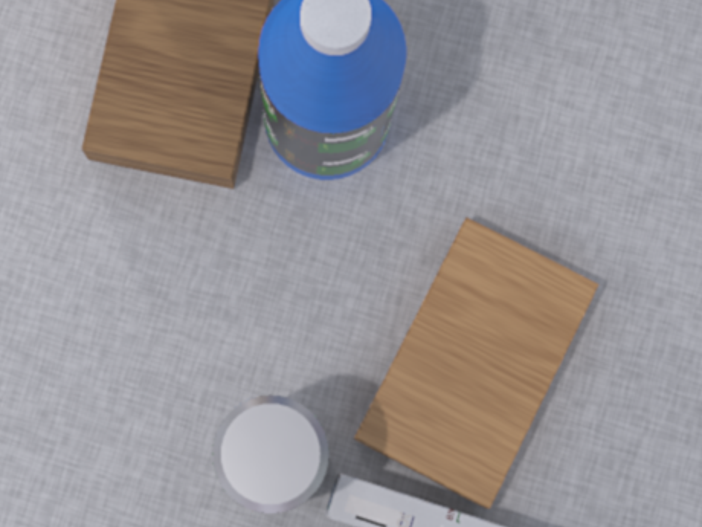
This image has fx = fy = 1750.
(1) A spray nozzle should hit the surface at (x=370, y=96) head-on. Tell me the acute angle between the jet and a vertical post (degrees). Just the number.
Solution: 64
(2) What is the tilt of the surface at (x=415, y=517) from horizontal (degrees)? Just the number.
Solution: 0
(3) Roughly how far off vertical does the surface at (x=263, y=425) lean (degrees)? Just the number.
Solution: 90
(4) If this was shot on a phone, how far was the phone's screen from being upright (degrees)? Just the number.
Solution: 83
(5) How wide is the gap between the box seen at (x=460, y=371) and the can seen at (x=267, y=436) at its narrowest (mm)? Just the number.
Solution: 16
